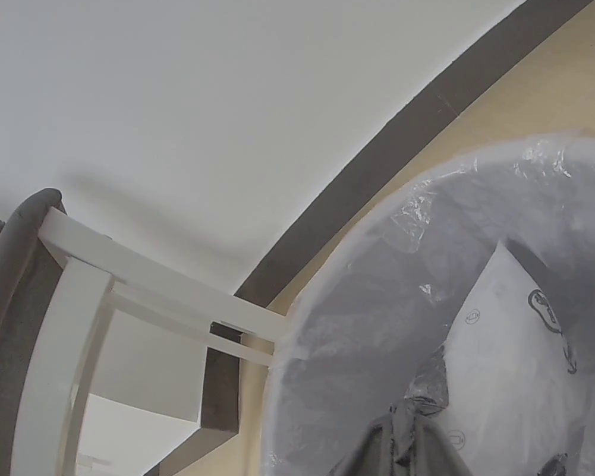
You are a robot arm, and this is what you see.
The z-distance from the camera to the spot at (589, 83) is 29.9 cm.
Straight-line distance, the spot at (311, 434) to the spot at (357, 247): 11.2 cm.
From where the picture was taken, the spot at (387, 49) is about 47.2 cm away.
